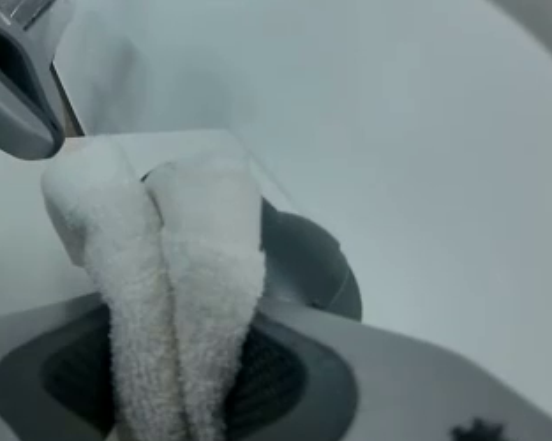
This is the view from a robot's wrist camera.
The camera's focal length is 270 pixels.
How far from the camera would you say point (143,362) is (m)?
0.073 meters
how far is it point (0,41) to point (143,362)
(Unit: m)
0.191 meters
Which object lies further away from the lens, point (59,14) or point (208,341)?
point (59,14)
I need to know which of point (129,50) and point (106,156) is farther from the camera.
point (129,50)
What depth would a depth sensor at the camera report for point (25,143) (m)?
0.092 meters
